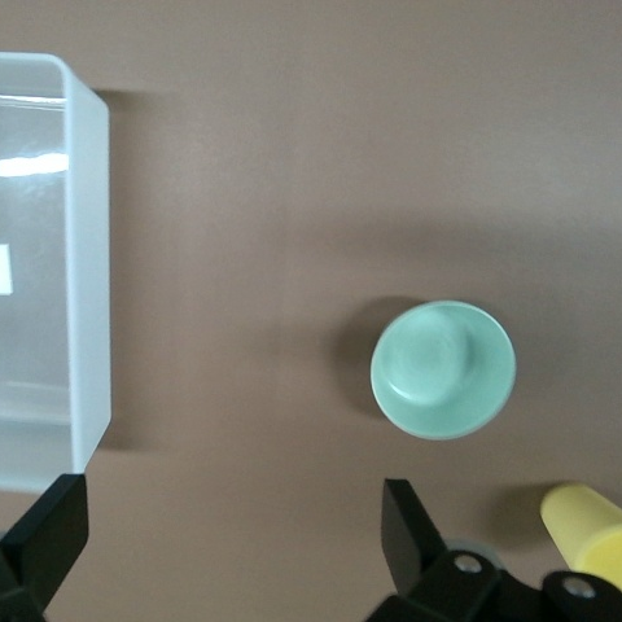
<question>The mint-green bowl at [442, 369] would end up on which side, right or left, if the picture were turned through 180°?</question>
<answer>left</answer>
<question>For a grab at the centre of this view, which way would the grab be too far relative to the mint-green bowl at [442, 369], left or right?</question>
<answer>left</answer>
